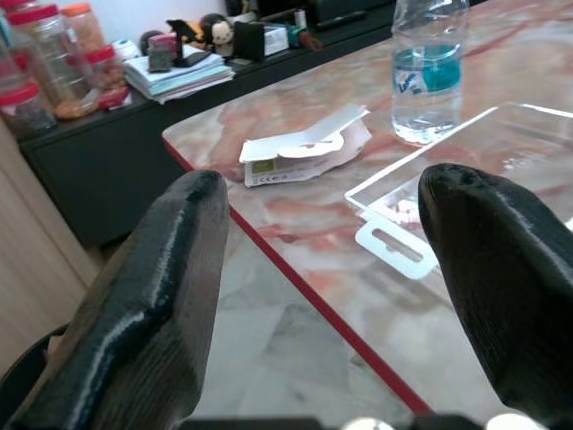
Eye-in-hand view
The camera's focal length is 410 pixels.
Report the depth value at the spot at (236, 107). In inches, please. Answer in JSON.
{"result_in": 18.2}

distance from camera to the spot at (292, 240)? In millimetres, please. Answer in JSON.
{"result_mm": 253}

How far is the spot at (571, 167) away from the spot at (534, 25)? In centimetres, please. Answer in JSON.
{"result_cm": 33.3}

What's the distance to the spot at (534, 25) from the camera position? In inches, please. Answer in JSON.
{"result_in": 19.3}

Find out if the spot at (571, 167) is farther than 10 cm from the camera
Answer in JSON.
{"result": true}

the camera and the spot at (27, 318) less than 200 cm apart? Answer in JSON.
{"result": true}

